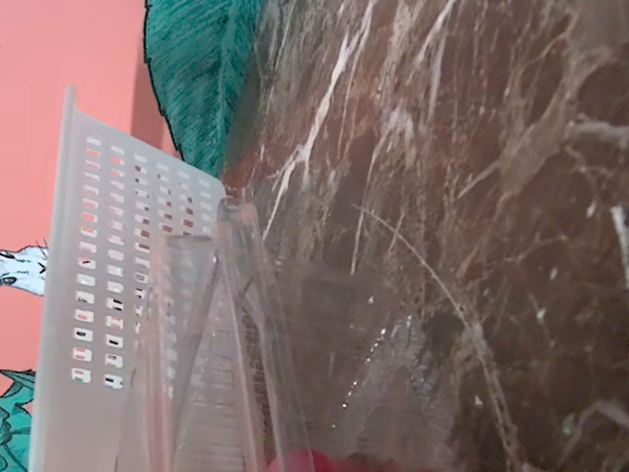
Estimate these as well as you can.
depth from camera for pixel (422, 19)
(Unit: m) It's about 0.20 metres away.
Estimate, in the real 3D scene, the distance from pixel (496, 390) to pixel (578, 278). (Unit: m) I'd say 0.03 metres.
What distance separates pixel (614, 151) from the camera? (Unit: m) 0.12 metres.
What's the additional depth of pixel (344, 236) compared with pixel (543, 27)? (Unit: m) Pixel (344, 236) is farther by 0.09 metres.
How far off is pixel (578, 278) from whoever took this picture? (Unit: m) About 0.13 metres from the camera.
Find how much deeper pixel (434, 27) is than pixel (496, 390) in this image. (Unit: m) It's 0.05 metres farther away.
